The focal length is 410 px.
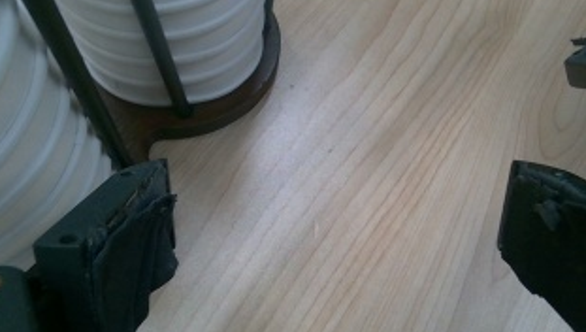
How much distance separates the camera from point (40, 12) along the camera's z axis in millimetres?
96

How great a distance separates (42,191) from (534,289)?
129 mm

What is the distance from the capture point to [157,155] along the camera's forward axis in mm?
190

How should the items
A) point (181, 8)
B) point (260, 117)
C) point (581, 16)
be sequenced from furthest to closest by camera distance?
point (581, 16)
point (260, 117)
point (181, 8)

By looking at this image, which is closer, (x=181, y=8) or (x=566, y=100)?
(x=181, y=8)

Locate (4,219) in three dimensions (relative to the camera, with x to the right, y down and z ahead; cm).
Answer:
(-7.6, 1.4, 10.7)

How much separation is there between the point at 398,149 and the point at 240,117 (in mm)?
80

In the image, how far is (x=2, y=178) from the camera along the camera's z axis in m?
0.10

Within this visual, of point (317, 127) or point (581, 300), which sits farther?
point (317, 127)

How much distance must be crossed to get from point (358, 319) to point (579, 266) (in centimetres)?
10.4

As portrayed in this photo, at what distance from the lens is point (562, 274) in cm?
8.1

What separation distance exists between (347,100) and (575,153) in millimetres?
124

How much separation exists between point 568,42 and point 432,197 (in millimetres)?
146

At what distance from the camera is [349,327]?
6.50 inches

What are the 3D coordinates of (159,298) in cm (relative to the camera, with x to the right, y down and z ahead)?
(-5.4, 5.3, 16.3)

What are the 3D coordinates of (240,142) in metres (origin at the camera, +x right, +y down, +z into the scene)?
(-0.025, -0.011, 0.197)

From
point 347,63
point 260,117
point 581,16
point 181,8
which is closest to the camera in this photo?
point 181,8

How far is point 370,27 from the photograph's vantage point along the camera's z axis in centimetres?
23.8

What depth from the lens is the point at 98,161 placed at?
0.14 metres

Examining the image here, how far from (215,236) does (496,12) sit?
0.22 metres

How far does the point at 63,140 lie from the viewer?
118mm

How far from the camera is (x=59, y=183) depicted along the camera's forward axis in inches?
4.77

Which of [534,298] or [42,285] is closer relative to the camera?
[42,285]
